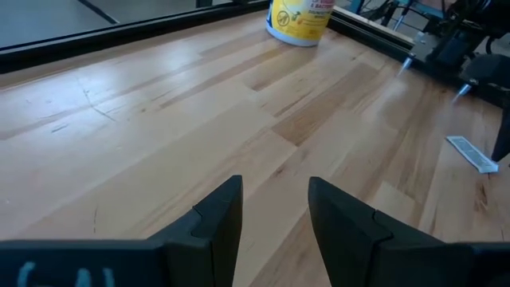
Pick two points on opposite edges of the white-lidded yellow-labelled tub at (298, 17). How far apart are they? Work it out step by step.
Actual size ≈ 10.6 cm
Edges: (266, 23), (327, 23)
Size in the image = 327 - 266 = 61 px
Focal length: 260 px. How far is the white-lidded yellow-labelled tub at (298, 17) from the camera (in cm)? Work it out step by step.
Depth = focal length * actual size / size in the image = 260 * 10.6 / 61 = 45.2 cm
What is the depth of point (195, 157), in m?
0.235
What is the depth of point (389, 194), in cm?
25.1
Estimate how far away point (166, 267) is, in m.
0.035
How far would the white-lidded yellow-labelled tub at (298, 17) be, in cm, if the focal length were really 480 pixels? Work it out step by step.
Depth = focal length * actual size / size in the image = 480 * 10.6 / 61 = 83.4 cm
